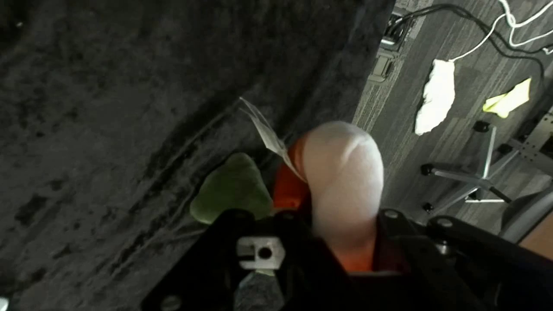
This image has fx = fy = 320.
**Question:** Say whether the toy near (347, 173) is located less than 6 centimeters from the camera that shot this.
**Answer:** No

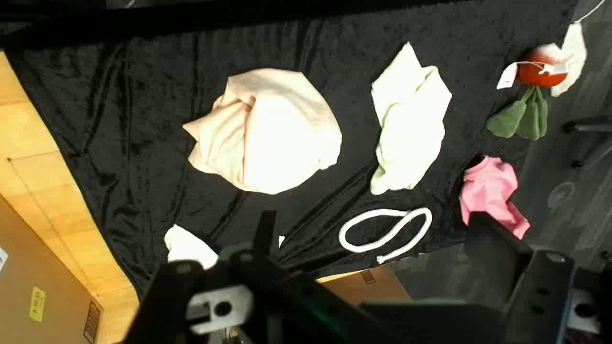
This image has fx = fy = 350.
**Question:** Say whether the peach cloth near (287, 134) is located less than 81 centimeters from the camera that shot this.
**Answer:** Yes

